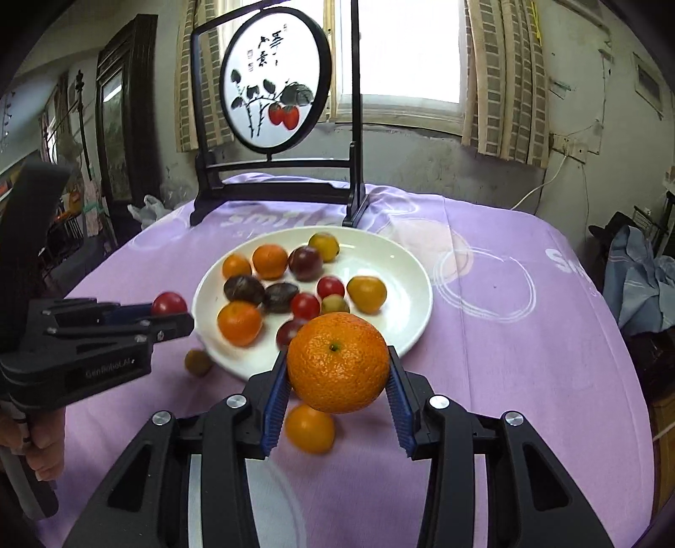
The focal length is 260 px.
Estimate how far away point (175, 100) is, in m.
0.800
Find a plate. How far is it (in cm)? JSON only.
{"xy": [366, 253], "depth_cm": 34.1}
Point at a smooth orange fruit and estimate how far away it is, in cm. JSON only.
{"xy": [338, 356], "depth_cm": 9.4}
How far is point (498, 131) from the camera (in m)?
0.583
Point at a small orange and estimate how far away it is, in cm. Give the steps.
Location: (270, 257)
Edge pixels: (252, 261), (287, 261)
Apparent size = 287 - 252 = 35 px
True size: about 4.2 cm
Depth = focal length * true size / apparent size = 260 * 4.2 / 35 = 31.2 cm
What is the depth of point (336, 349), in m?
0.097
